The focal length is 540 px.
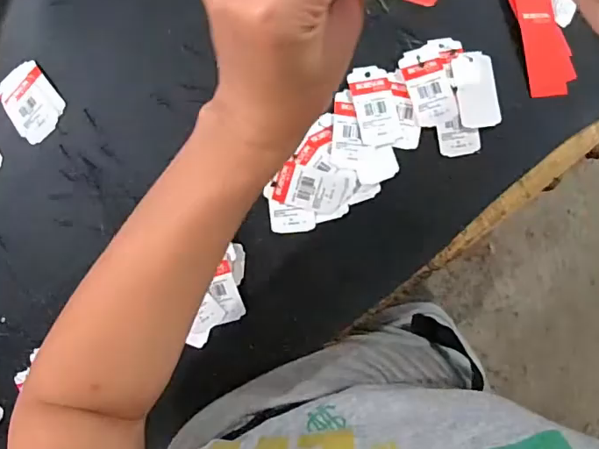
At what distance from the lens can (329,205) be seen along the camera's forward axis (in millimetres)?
393

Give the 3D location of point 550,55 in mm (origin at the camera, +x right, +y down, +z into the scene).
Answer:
(195, -131, 372)

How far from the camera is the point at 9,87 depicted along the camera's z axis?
1.285ft

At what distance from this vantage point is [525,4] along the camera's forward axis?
373 millimetres

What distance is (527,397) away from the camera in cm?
121.2

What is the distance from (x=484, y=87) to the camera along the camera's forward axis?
379 millimetres

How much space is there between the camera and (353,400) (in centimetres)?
30.5

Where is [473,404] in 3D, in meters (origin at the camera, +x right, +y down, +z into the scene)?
(0.093, 0.097, 0.267)

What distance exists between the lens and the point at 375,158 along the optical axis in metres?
0.39

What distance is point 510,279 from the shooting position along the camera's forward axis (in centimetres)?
118.4

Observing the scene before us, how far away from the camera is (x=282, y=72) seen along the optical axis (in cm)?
21.1
